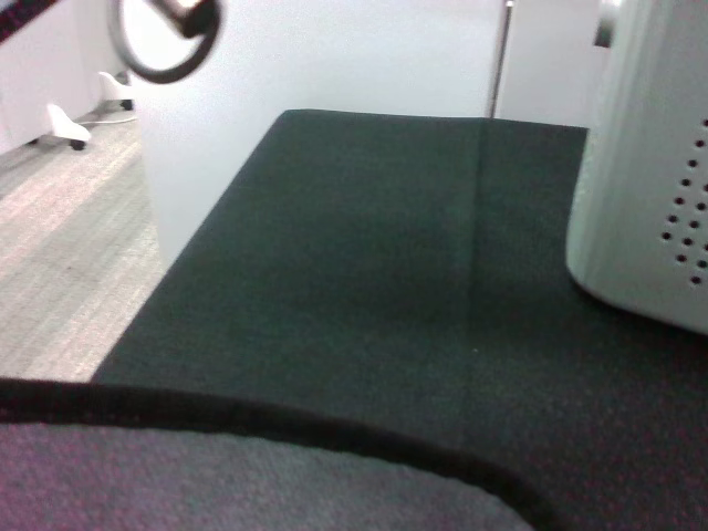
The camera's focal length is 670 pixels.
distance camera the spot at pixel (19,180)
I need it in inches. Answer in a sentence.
The spot at pixel (19,180) appears at a camera distance of 79.1 in.
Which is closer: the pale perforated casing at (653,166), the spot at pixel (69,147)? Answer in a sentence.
Depth-wise, of the pale perforated casing at (653,166) and the spot at pixel (69,147), the nearer is the pale perforated casing at (653,166).
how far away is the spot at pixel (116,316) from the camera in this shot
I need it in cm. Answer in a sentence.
From the viewpoint of this photo, the spot at pixel (116,316) is 150.1 cm away.
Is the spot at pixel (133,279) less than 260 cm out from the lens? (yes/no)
yes
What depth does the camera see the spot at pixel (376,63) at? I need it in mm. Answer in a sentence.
The spot at pixel (376,63) is at a depth of 621 mm.
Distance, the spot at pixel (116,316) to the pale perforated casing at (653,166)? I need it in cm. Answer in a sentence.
Taking depth into account, the spot at pixel (116,316) and the pale perforated casing at (653,166) are 136.7 cm apart.
